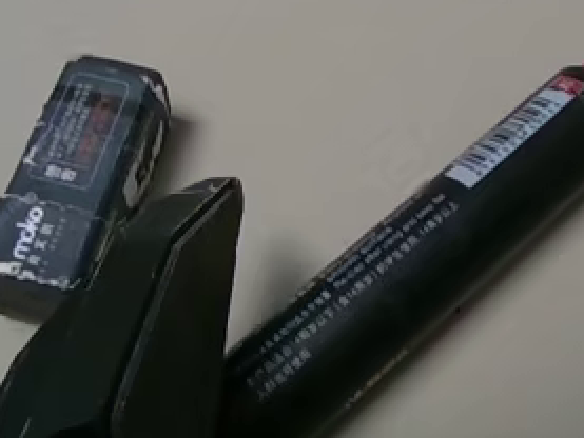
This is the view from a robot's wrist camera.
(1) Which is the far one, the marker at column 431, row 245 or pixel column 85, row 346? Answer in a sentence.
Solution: The marker at column 431, row 245 is the farther one.
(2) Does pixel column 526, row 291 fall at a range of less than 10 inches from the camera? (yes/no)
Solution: Yes.
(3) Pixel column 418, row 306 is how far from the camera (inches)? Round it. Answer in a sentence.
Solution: The camera is 5 inches from pixel column 418, row 306.
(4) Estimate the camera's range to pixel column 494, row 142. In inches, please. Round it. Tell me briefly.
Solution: Roughly 5 inches from the viewpoint.
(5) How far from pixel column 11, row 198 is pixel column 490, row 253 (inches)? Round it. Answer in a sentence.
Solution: My estimate is 3 inches.
